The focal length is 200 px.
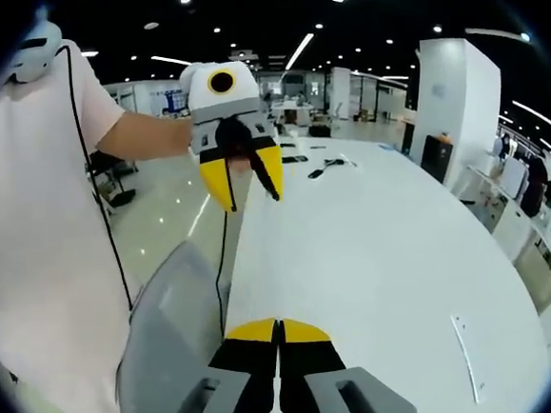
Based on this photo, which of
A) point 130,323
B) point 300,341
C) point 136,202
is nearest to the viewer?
point 300,341

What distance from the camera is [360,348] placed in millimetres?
308

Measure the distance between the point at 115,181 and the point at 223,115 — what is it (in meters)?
4.260

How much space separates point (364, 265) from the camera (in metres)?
0.502

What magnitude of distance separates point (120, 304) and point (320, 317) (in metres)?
0.391

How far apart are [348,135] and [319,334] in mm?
5008

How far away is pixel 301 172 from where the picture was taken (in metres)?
1.014

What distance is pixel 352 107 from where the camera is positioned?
19.179 ft

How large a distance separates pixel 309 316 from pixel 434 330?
329 mm

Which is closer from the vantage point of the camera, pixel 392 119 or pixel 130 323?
pixel 130 323

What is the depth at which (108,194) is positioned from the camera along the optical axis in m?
2.844

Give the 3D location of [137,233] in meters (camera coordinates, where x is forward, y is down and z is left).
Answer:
(2.086, 0.306, 1.746)

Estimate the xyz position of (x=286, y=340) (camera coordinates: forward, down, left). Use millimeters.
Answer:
(75, 60, -5)

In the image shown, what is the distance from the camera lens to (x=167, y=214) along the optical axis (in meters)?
2.410

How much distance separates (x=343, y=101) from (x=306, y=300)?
22.358ft

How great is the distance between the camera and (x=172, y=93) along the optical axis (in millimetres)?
5086

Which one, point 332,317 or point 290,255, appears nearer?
point 332,317

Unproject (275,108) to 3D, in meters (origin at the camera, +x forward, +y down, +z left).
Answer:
(5.029, -2.677, 0.005)

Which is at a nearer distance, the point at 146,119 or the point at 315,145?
the point at 146,119

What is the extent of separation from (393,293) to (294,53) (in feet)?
20.624

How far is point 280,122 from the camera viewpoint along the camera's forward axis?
516.0 centimetres

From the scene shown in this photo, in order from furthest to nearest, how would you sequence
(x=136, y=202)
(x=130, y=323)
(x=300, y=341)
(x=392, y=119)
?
(x=392, y=119)
(x=136, y=202)
(x=130, y=323)
(x=300, y=341)

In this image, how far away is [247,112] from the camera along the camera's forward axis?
0.204 m
